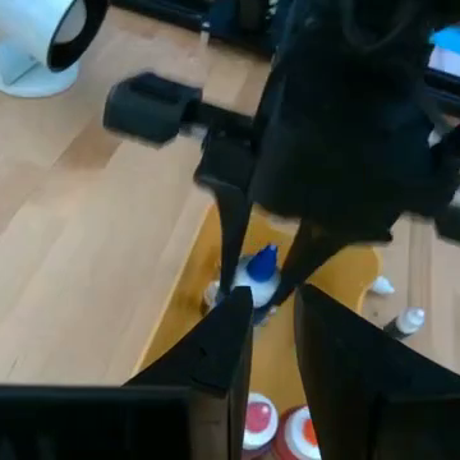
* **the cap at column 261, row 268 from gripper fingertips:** 0.119 meters
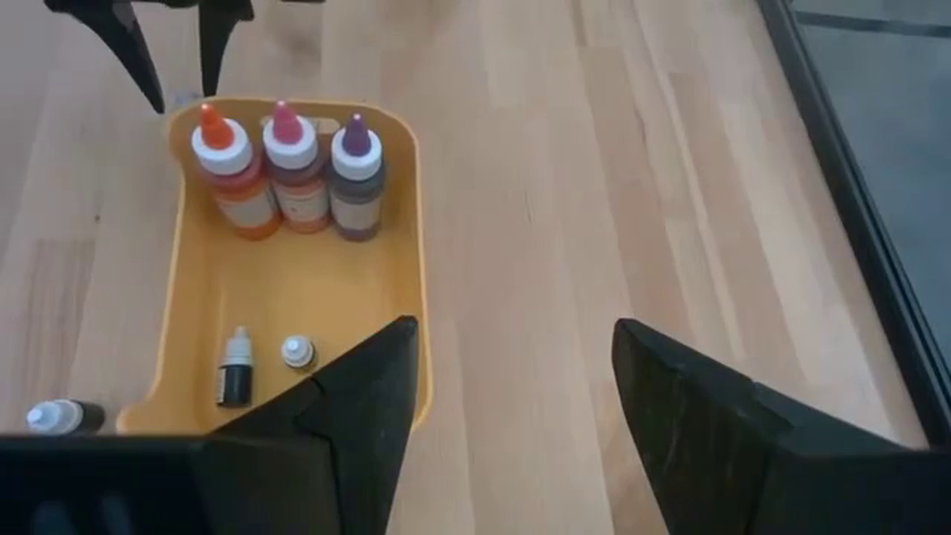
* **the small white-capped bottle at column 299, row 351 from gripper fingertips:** 0.205 meters
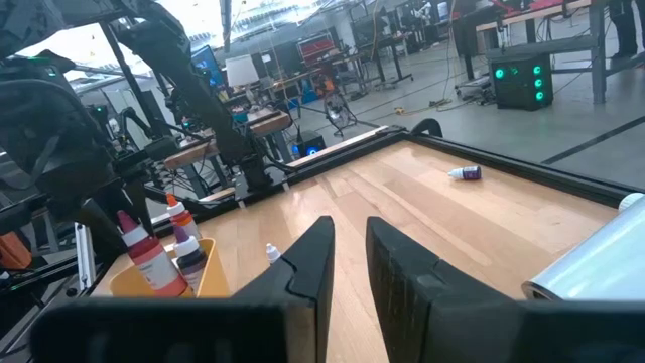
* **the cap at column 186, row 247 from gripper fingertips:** 0.316 meters
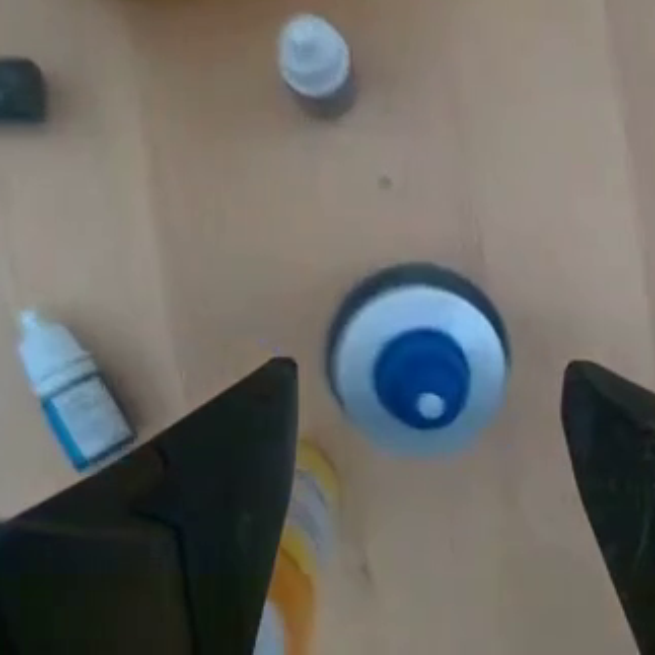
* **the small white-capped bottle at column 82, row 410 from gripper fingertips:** 0.119 meters
